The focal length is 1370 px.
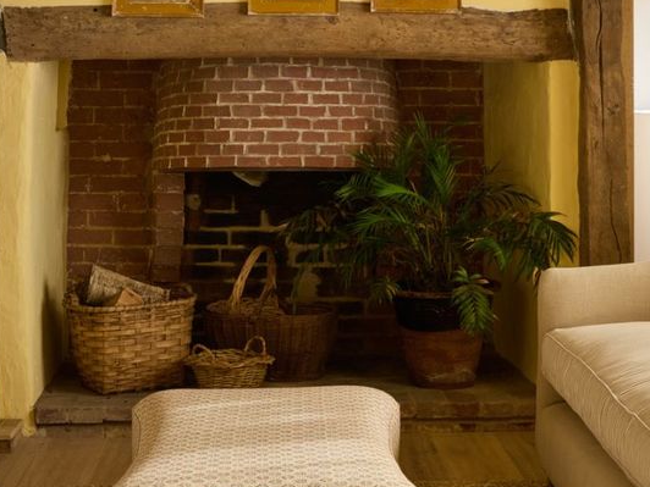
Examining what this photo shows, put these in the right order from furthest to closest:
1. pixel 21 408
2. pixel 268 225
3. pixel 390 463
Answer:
pixel 268 225 → pixel 21 408 → pixel 390 463

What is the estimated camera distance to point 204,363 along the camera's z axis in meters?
4.96

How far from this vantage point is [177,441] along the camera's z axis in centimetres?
298

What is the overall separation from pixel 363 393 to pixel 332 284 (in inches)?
94.6

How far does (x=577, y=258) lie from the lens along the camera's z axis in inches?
198

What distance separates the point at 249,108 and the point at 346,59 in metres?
0.43

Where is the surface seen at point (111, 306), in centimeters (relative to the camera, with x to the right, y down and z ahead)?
(-78, 23, 497)

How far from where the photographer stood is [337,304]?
5.90 metres

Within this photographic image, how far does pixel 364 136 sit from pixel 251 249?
0.84 m

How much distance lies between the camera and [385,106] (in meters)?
5.43

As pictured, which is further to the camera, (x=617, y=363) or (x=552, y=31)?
(x=552, y=31)

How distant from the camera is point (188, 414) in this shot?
3245 millimetres

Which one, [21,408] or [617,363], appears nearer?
[617,363]

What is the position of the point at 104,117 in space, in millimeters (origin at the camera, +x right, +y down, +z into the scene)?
(-922, -526, 5695)

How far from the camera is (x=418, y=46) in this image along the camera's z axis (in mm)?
4838

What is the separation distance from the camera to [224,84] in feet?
17.2

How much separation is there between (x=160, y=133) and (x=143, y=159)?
1.02ft

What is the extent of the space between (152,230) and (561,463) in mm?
2601

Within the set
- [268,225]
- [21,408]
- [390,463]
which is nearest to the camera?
[390,463]

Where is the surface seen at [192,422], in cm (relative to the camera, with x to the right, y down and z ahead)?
(-31, 42, 316)

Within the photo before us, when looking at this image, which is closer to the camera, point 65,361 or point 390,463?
point 390,463

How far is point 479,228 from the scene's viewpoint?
5013 millimetres

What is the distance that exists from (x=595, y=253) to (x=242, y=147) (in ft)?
4.55
